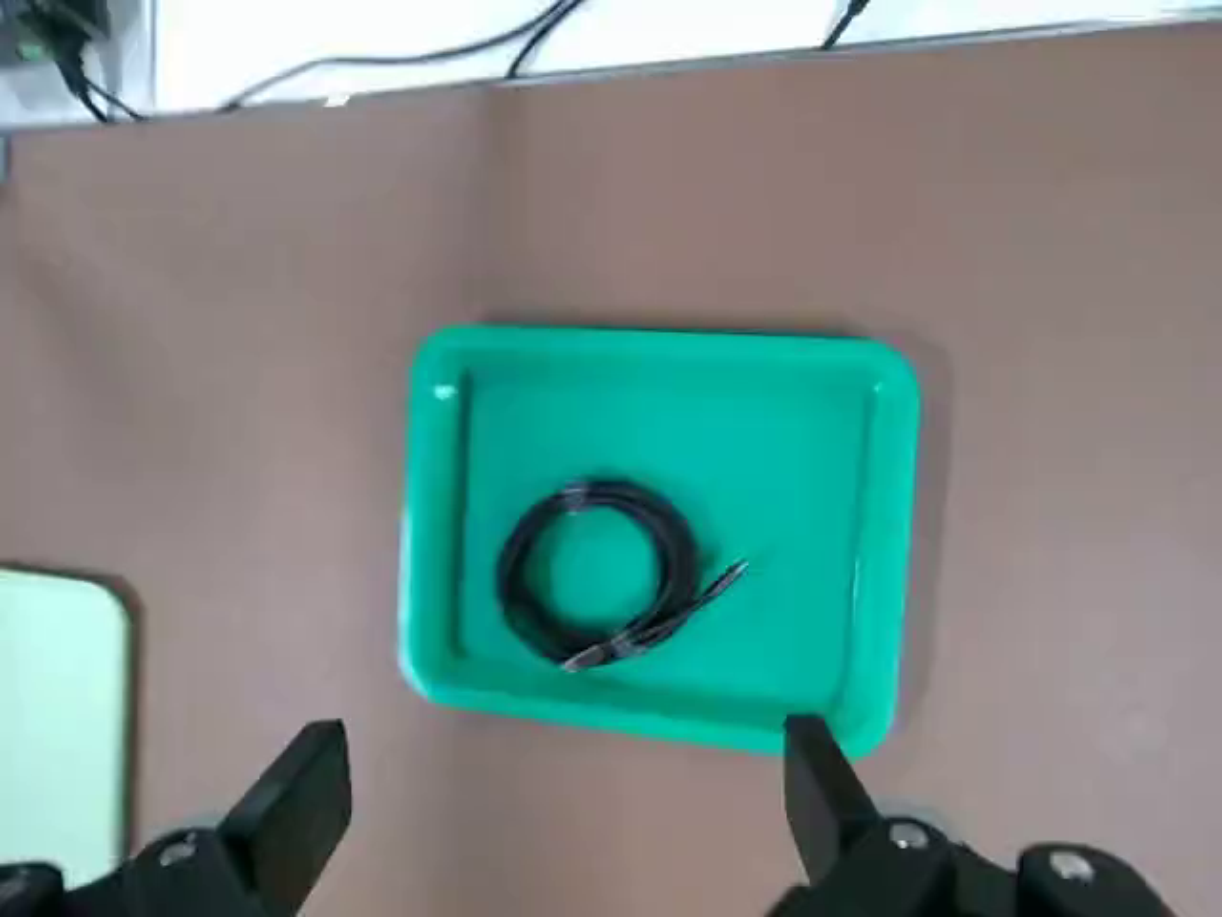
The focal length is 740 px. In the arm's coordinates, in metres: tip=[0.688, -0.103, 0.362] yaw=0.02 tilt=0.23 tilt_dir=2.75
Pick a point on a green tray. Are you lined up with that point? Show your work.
Green tray: at (778, 440)
Where the gripper would land: (715, 530)
Offset right in the picture ≈ 0.042 m
Offset up in the picture ≈ 0.060 m
Picture right, in the arm's axes = (cos(yaw), sin(yaw)) = (cos(0.02), sin(0.02)) = (1.000, 0.020)
Picture up, in the arm's axes = (-sin(yaw), cos(yaw)) = (-0.020, 1.000)
Move = offset right · picture right + offset up · picture up = 0.042 · (1.000, 0.020) + 0.060 · (-0.020, 1.000) = (0.041, 0.061) m
Goal = tip + move = (0.688, -0.103) + (0.041, 0.061) = (0.729, -0.042) m
Distance to move = √(0.041² + 0.061²) = 0.073 m
Lined up (within 0.02 m)? 0.073 ≥ 0.02, so no
